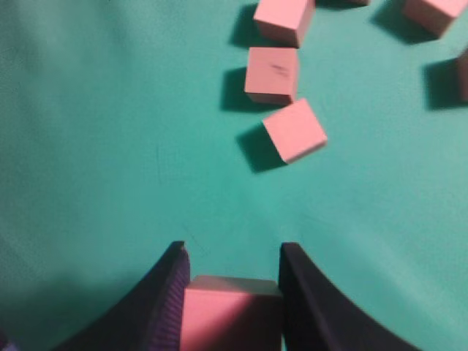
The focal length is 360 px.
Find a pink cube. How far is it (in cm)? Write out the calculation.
Location: (296, 133)
Edge pixels: (283, 108), (307, 154)
Span in pixels = sqrt((307 - 283)^2 + (154 - 108)^2) = 52 px
Physical span: about 3.3 cm
Distance from the camera = focal length * physical span / span in pixels = 360 * 3.3 / 52 = 22.8 cm
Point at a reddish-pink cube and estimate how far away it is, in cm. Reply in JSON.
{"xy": [434, 14], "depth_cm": 22.1}
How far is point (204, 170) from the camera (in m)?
0.268
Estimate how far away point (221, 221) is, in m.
0.261
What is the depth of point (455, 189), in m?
0.228
